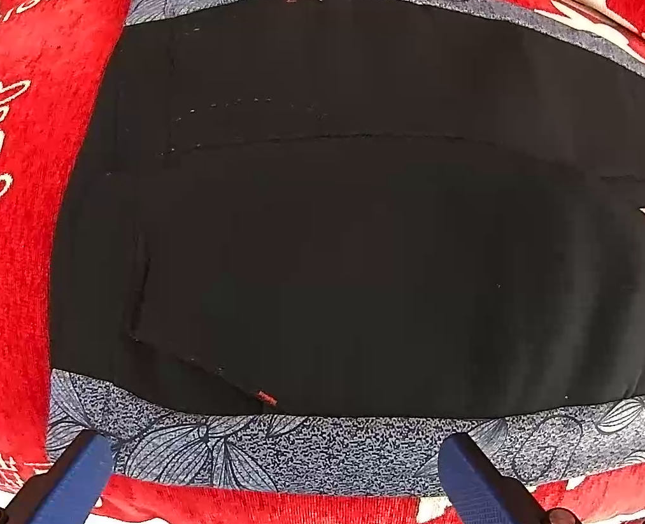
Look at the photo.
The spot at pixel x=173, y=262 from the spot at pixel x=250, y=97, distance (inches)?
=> Around 4.1 inches, point to point.
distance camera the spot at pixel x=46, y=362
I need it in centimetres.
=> It's 17.9 centimetres away.
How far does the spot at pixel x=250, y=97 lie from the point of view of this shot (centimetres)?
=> The camera is 20.9 centimetres from the spot at pixel x=250, y=97.
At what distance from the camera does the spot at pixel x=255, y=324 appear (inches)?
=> Roughly 6.8 inches from the viewpoint.
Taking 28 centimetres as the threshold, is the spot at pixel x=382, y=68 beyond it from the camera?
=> No
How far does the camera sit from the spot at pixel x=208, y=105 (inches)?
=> The depth is 8.2 inches.
